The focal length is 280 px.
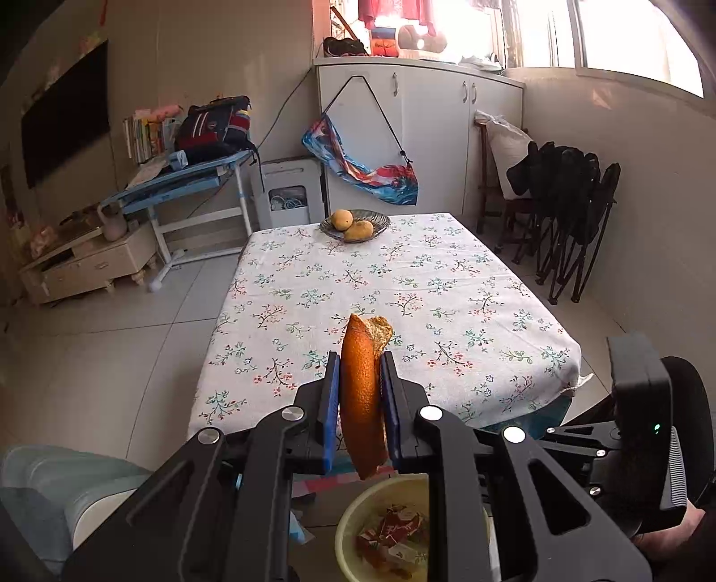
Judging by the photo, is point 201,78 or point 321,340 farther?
point 201,78

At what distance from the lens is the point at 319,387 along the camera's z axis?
0.097 m

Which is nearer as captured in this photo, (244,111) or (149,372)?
(149,372)

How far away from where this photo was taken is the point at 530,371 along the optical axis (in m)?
0.268

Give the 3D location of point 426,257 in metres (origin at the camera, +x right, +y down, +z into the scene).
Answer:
(0.130, -0.062, 0.499)

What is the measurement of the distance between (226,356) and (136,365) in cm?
90.3

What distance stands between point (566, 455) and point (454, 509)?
102 mm

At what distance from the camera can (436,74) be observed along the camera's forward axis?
1041 millimetres

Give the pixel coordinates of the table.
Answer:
(403, 287)

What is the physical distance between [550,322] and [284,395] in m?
0.368

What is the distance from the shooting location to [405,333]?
0.348 metres

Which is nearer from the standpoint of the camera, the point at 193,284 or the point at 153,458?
the point at 153,458

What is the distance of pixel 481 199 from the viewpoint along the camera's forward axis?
4.705ft

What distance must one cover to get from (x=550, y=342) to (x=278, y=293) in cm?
41.0

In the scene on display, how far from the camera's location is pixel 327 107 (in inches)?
43.35

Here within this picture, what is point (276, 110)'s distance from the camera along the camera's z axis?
1.242 metres

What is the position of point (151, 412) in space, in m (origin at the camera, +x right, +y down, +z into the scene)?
(-0.685, 0.405, 0.664)

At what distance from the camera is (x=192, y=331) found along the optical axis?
3.254 feet
